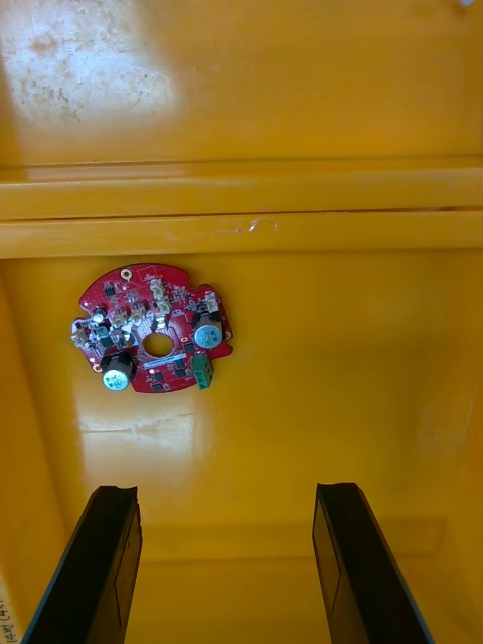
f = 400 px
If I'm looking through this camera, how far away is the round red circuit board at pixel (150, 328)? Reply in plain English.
Measured from the camera, the round red circuit board at pixel (150, 328) is 23 centimetres away.
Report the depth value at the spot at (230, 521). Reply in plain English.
The image puts the spot at (230, 521) at a depth of 31 centimetres.
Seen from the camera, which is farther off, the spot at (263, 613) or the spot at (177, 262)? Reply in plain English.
Of the spot at (263, 613) and the spot at (177, 262), the more remote from the camera is the spot at (263, 613).
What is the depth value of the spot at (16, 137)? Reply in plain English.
Looking through the camera, the spot at (16, 137) is about 21 centimetres away.
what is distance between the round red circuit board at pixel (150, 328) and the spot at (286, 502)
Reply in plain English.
The spot at (286, 502) lies at a distance from the round red circuit board at pixel (150, 328) of about 17 centimetres.
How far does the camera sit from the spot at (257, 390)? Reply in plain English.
In camera coordinates, the spot at (257, 390) has a depth of 26 centimetres.
